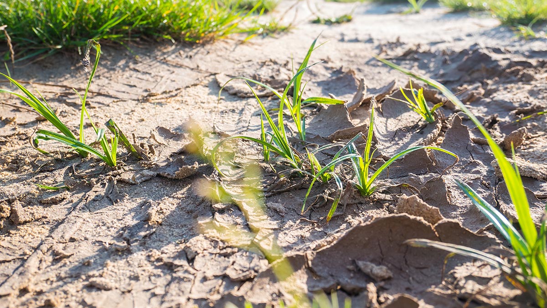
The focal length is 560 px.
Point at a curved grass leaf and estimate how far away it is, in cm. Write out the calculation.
Position in the image: (497, 152)
Edges: (378, 56), (536, 239)
Span in pixels = √((536 − 378)² + (239 − 56)²) = 242 px
Physical span ≈ 14.0 cm
Distance from the camera = focal length × physical span ÷ span in pixels = 560 × 14.0 ÷ 242 = 32.4 cm
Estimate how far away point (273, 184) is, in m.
0.463
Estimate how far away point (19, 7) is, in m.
0.662
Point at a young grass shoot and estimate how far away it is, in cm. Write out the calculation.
Position in the image: (419, 103)
Edges: (399, 87), (435, 119)
Span in pixels = √((435 − 399)² + (119 − 87)²) = 48 px
Physical span ≈ 4.6 cm
Distance from the camera = focal length × physical span ÷ span in pixels = 560 × 4.6 ÷ 48 = 53.7 cm
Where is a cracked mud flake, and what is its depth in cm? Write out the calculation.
Position in the image: (390, 255)
Edges: (311, 267), (492, 239)
Span in pixels = √((492 − 311)² + (267 − 239)²) = 183 px
Physical span ≈ 12.5 cm
Distance from the camera = focal length × physical span ÷ span in pixels = 560 × 12.5 ÷ 183 = 38.3 cm
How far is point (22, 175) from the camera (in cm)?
48.2
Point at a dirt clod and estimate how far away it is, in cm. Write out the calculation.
Position in the image: (418, 209)
Edges: (397, 200), (442, 218)
Span in pixels = √((442 − 397)² + (218 − 200)²) = 48 px
Physical span ≈ 3.5 cm
Distance from the camera = focal length × physical span ÷ span in pixels = 560 × 3.5 ÷ 48 = 40.8 cm
